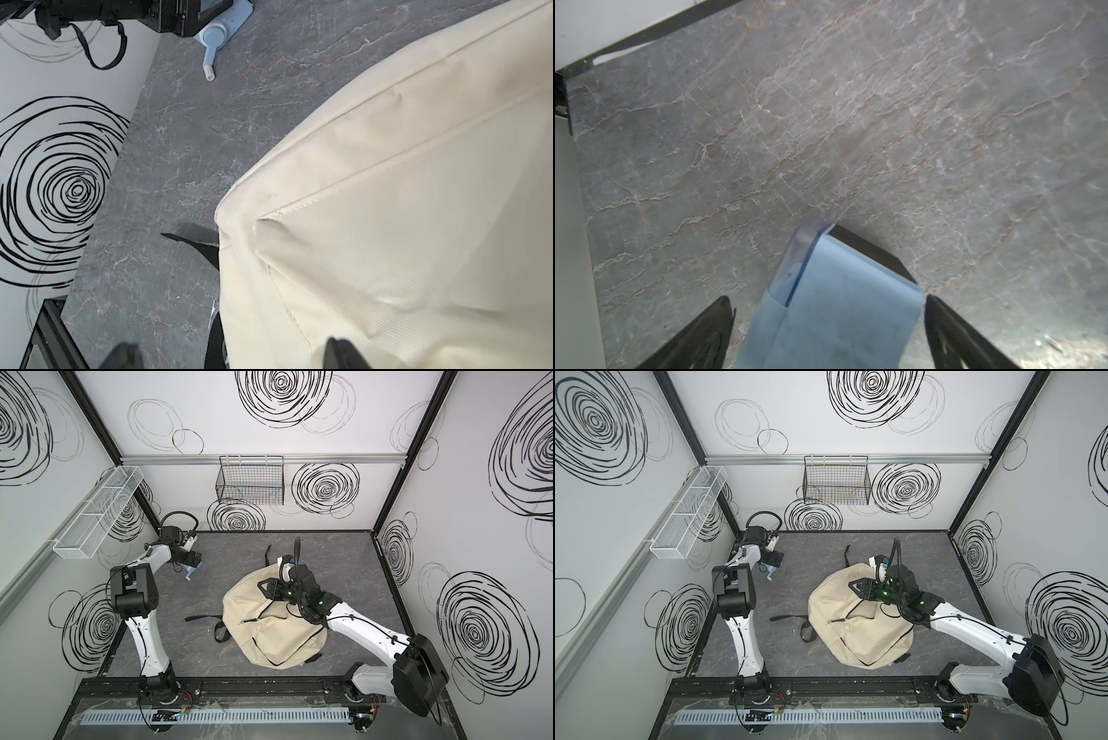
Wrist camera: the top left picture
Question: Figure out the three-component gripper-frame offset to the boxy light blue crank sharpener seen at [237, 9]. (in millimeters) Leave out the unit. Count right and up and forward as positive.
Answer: +4, +7, +445

